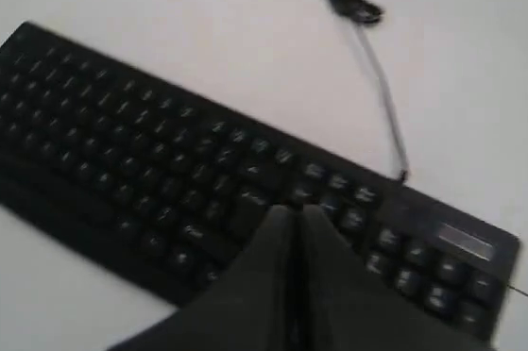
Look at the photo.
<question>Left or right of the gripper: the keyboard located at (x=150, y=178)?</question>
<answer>Left.</answer>
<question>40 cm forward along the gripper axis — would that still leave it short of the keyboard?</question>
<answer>No.</answer>
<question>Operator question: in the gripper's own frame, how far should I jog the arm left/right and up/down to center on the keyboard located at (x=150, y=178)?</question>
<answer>Left: 9.8 cm and down: 7.5 cm.</answer>
